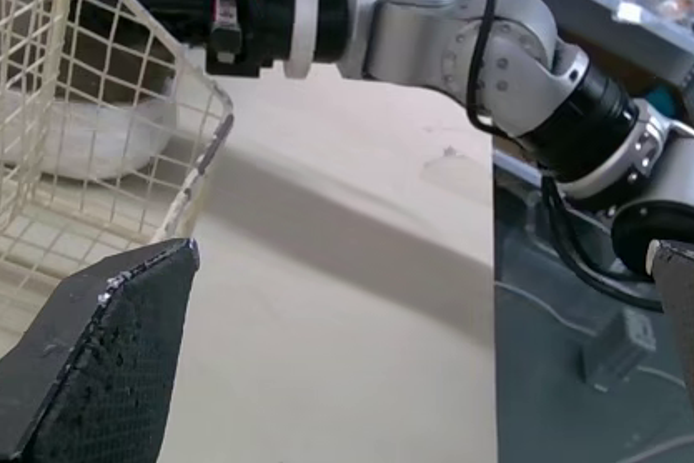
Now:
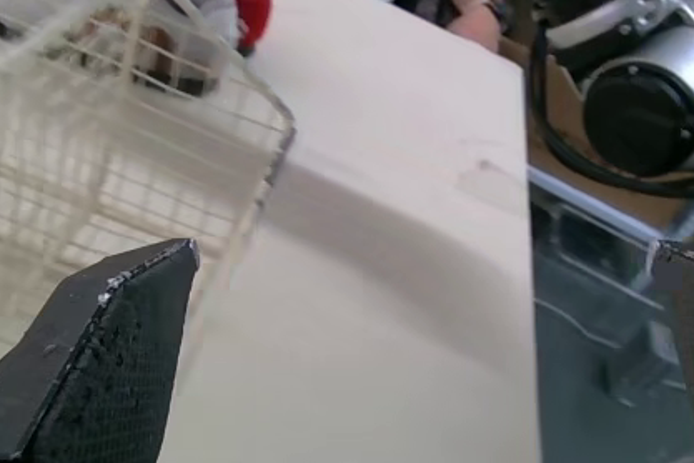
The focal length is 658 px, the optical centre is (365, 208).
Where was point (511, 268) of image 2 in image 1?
[474, 257]
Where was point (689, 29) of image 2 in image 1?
moved
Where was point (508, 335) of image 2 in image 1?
[468, 325]
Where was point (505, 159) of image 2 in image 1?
[470, 145]
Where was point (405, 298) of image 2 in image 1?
[362, 289]
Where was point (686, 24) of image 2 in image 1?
moved
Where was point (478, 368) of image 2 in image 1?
[436, 359]
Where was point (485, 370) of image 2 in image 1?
[443, 360]
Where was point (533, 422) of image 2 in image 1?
[491, 412]
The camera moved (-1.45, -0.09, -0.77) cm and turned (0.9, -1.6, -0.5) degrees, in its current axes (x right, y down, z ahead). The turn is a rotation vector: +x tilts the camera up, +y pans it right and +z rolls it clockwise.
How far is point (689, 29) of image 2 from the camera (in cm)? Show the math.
In image 1: it moved, so can't triangulate
Depth ≈ 34.3 cm
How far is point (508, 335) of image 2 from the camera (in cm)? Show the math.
In image 1: (468, 325)
Lens distortion: small
With the camera's turn undone = (468, 325) rotated by (-0.9, 1.6, 0.5) degrees = (486, 337)
Parallax in x = 486 − 508 = -22 px
Pixels from centre = 486 − 365 = 121 px
Depth = (focal length × move right − pixels from centre × move ahead) / parallax = (658 × (-1.45) − 121 × (-0.77)) / (-22) = (-954.1 − (-93.17)) / (-22) = -860.93 / (-22) = 39.1 cm
